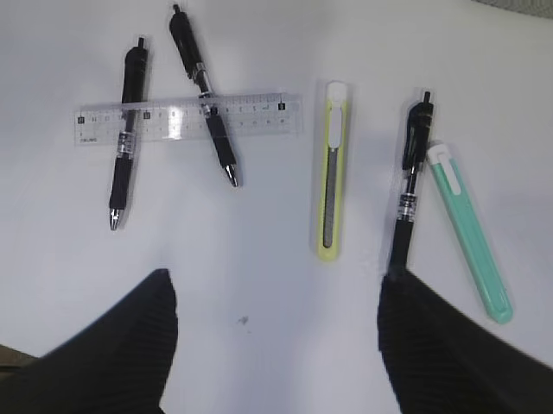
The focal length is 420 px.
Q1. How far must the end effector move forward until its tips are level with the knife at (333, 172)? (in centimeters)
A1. ~18 centimeters

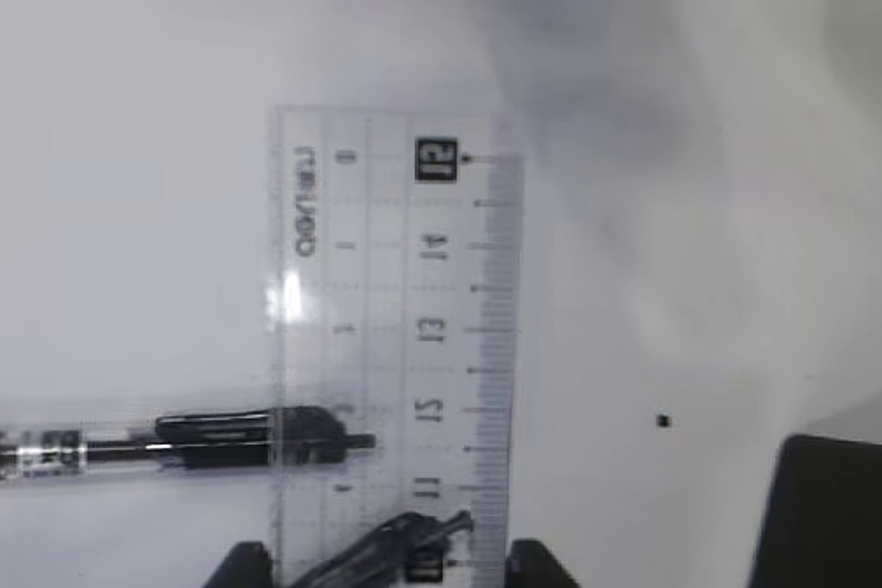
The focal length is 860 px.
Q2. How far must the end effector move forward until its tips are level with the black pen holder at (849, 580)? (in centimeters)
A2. ~10 centimeters

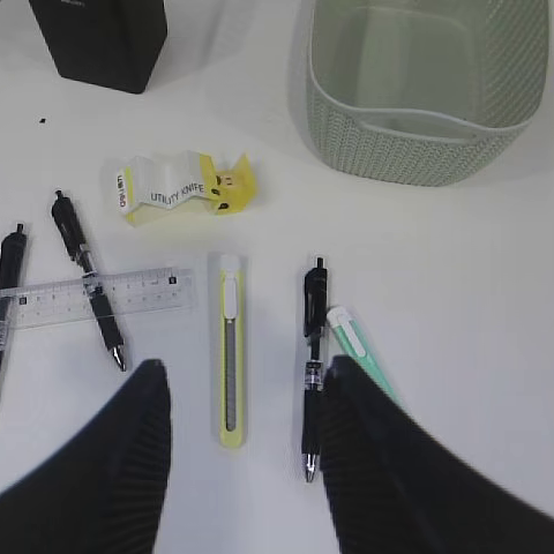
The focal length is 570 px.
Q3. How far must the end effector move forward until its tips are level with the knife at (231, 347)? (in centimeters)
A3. ~21 centimeters

